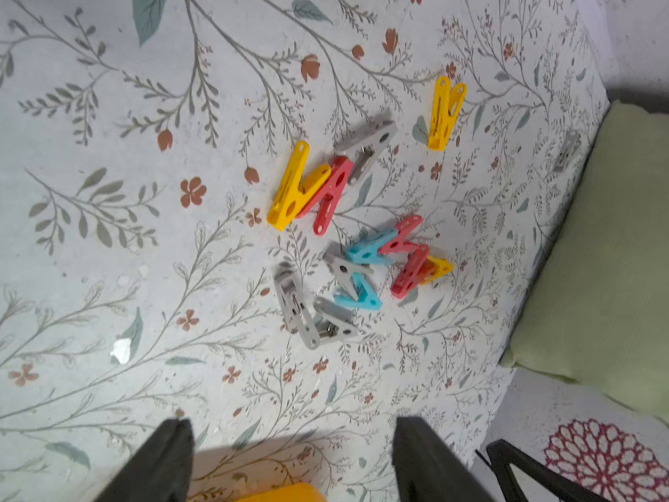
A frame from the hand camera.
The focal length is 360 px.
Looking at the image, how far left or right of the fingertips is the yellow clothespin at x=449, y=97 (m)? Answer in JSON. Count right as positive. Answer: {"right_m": 0.131}
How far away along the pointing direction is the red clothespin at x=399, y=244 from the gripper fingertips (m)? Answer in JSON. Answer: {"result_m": 0.220}
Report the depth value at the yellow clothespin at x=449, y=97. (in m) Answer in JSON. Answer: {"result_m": 0.316}
